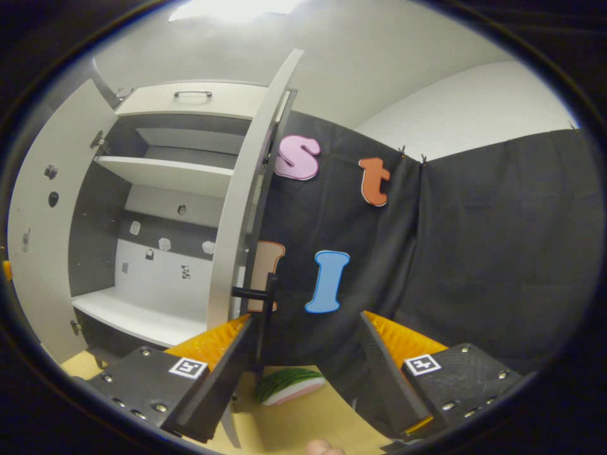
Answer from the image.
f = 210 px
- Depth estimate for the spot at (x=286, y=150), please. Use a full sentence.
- From the viewpoint of this photo, the spot at (x=286, y=150) is 796 mm away.
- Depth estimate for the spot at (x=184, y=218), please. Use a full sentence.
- From the viewpoint of this photo, the spot at (x=184, y=218) is 598 mm away.
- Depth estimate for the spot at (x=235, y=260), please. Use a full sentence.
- From the viewpoint of this photo, the spot at (x=235, y=260) is 140 mm away.
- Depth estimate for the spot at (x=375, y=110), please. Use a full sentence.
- From the viewpoint of this photo, the spot at (x=375, y=110) is 1746 mm away.
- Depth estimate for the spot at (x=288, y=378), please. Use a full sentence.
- From the viewpoint of this photo, the spot at (x=288, y=378) is 467 mm away.
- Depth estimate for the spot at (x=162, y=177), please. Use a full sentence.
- From the viewpoint of this photo, the spot at (x=162, y=177) is 445 mm away.
